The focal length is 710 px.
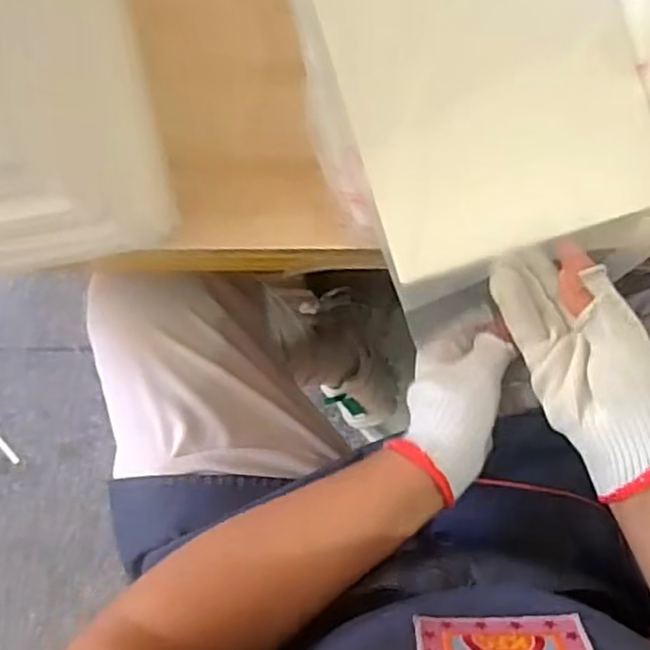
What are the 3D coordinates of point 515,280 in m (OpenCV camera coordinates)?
(0.122, -0.027, 0.443)

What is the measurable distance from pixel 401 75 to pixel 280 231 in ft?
0.422

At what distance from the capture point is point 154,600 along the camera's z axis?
0.357 meters

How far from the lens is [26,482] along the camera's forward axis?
135.7 centimetres

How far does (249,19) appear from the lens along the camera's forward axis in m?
0.516

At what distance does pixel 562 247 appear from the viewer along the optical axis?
45.7cm

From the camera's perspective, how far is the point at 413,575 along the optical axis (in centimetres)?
41.1

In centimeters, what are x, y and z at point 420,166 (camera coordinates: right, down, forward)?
(6.5, -10.0, 48.1)

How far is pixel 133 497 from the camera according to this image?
55.8cm

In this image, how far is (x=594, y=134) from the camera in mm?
468

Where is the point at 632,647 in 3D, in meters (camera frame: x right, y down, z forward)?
(0.143, 0.150, 0.295)

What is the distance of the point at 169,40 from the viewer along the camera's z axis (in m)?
0.505

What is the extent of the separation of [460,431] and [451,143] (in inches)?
7.53

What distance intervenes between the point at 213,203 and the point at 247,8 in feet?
0.435

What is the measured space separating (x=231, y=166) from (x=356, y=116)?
0.281 feet

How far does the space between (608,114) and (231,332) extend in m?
0.331

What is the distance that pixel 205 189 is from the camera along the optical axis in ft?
1.601
